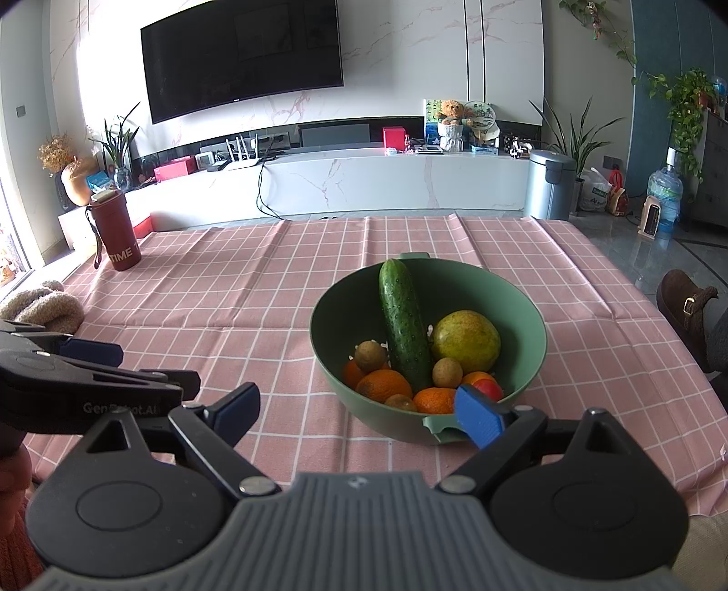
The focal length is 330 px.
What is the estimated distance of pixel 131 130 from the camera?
1.679 m

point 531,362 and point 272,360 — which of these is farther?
point 272,360

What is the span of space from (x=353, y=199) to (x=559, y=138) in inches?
51.81

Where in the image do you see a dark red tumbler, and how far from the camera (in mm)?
(116, 232), 535 mm

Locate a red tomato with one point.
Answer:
(488, 389)

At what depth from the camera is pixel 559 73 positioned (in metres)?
1.429

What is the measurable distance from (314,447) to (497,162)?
1782 mm

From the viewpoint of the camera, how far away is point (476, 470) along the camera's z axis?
61 millimetres

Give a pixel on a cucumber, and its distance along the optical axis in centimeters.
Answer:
(403, 323), 29.8 centimeters

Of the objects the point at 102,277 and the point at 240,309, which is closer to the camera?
the point at 240,309

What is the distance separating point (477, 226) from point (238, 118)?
173.7cm

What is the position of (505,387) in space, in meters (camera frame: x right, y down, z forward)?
(0.129, 0.072, 0.276)

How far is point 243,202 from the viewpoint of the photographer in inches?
69.80

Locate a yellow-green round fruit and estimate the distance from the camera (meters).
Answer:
(465, 341), 0.281 meters

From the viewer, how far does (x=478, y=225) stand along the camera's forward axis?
23.96 inches

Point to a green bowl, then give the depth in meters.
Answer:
(523, 318), 0.282 meters

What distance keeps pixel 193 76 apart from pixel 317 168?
0.960m

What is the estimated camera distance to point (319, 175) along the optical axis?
169.0 cm

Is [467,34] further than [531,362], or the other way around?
[467,34]

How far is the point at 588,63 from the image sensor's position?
1.339 metres

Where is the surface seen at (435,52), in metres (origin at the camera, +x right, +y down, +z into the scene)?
(0.418, -1.391, 1.459)

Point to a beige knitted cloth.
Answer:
[46, 305]

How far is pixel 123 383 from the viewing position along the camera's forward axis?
0.117 metres
